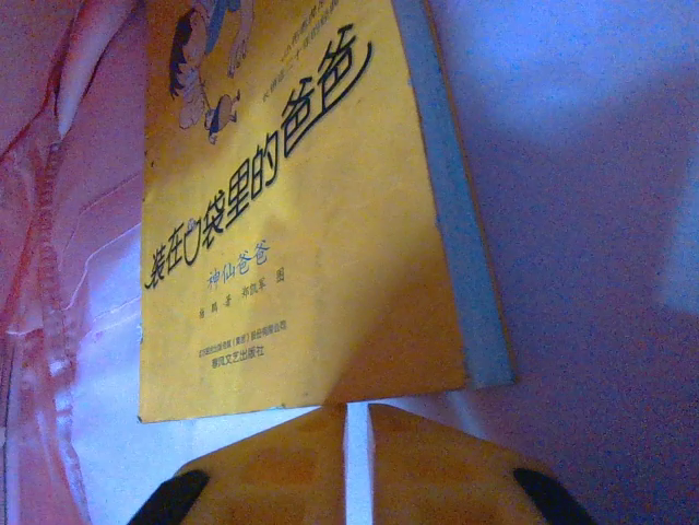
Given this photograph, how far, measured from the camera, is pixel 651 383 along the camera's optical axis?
0.085 meters

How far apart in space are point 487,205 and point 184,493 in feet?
0.291

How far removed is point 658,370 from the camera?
84 mm

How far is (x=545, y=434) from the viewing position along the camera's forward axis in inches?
3.79

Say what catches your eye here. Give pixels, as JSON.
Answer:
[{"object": "yellow book", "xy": [295, 219]}]

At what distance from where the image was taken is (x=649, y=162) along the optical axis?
0.086m

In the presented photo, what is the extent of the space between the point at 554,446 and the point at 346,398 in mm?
48

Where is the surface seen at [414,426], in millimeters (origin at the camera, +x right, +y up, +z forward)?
(12, -29, 78)

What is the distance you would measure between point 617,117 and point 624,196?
0.017 m

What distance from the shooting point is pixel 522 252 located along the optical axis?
0.333 feet

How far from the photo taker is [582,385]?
92 millimetres

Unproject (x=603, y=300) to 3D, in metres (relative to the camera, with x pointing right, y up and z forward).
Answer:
(0.054, -0.007, 0.091)

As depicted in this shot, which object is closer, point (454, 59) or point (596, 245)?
point (596, 245)

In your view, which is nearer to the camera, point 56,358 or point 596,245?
point 596,245

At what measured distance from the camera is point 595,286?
0.092 meters

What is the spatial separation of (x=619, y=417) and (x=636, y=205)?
0.044 metres

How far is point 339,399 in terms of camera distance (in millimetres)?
92
